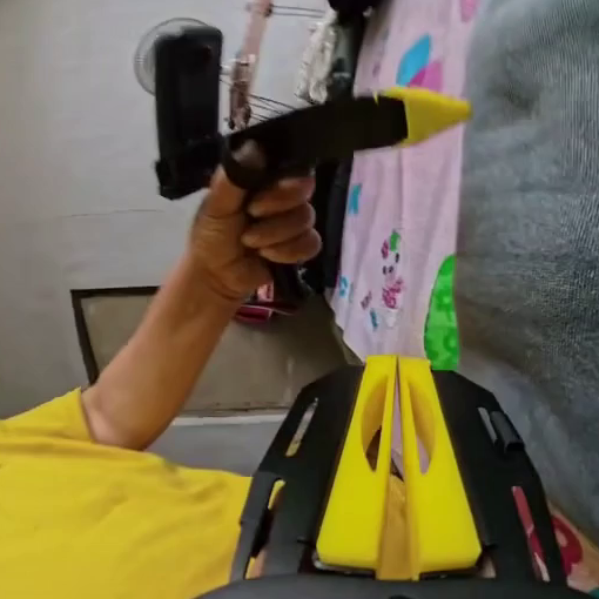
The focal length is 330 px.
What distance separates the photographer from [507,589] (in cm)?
3.1

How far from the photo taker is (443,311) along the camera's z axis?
300 millimetres

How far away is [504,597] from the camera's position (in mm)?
31

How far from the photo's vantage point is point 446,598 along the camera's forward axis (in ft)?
0.111

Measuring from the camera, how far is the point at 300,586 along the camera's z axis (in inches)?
1.64
